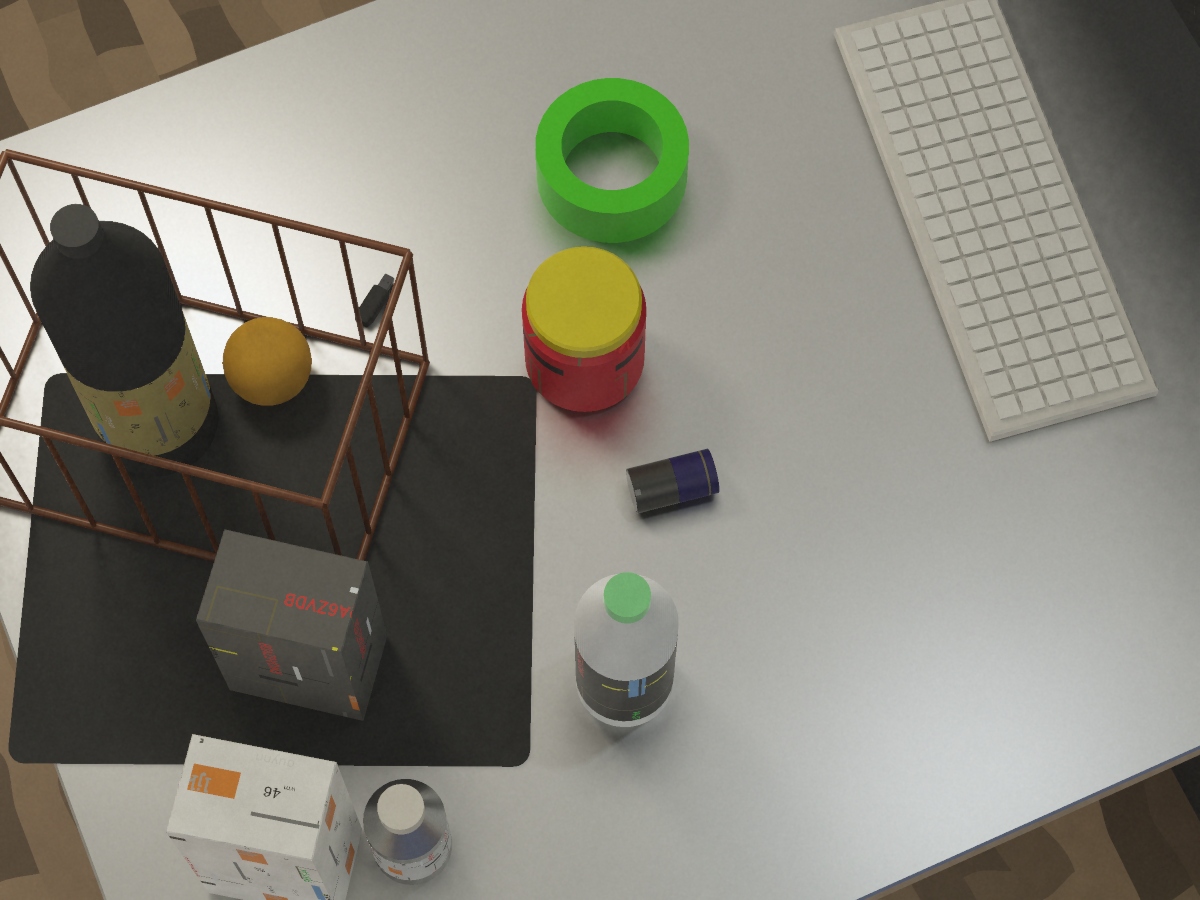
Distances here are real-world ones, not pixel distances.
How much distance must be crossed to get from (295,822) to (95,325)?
339mm

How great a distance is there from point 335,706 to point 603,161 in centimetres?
47.7

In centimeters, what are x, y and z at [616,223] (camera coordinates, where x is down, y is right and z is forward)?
(-16.8, 1.2, 183.0)

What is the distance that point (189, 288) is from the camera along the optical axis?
1845 mm

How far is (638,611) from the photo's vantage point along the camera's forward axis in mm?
1553

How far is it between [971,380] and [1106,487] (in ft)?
0.408

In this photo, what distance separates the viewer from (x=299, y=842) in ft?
4.935

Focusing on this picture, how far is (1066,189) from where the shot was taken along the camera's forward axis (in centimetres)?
186.1

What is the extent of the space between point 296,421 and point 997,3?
636 millimetres

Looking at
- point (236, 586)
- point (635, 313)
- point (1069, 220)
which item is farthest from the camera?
point (1069, 220)

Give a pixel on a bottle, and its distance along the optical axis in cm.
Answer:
[408,831], 158.7 cm

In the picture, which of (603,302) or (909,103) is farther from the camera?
(909,103)

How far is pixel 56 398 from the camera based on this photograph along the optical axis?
5.937 feet

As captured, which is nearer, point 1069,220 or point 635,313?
point 635,313

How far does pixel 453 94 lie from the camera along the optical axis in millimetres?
1907

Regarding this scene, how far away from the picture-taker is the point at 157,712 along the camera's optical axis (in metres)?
1.720

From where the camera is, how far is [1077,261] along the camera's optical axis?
6.019 feet

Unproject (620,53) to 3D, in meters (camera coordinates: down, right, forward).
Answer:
(-0.309, 0.016, 1.921)
